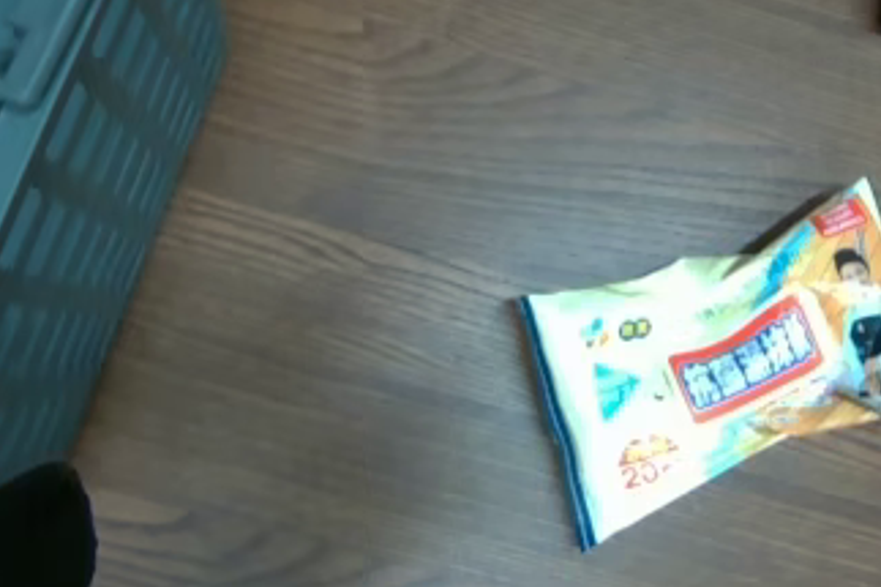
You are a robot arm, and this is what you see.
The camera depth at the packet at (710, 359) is 47 cm.
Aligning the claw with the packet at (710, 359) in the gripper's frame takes 9 cm to the right and 21 cm down.
